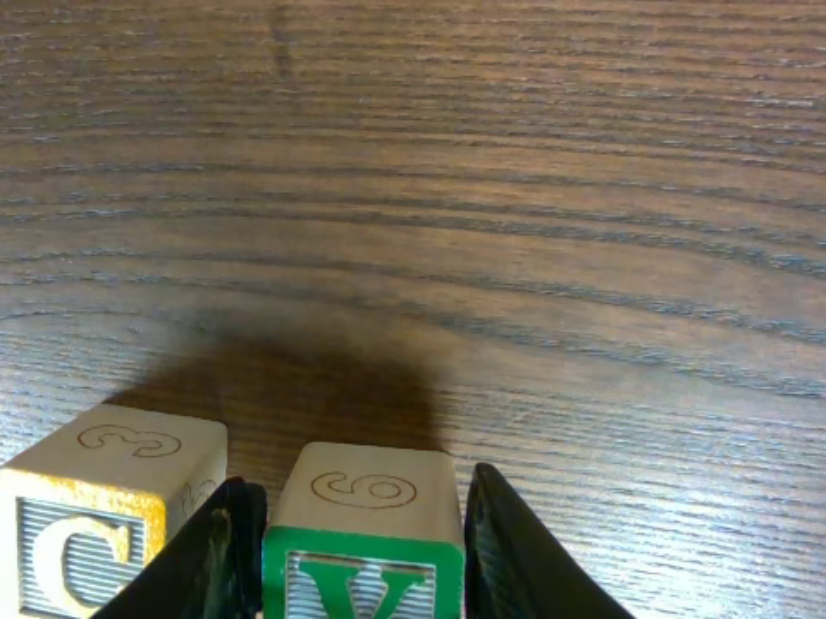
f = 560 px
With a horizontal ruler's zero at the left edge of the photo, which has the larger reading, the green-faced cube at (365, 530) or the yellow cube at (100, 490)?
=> the green-faced cube
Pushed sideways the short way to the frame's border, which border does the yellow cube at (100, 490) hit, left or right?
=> left
